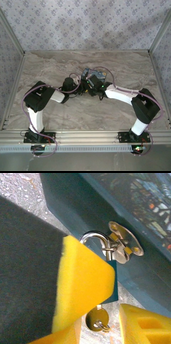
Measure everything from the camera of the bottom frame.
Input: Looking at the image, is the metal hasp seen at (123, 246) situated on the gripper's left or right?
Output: Right.
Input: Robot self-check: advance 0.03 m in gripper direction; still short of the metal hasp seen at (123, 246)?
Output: No.
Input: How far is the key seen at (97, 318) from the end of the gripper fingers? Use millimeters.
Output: Around 14 mm.
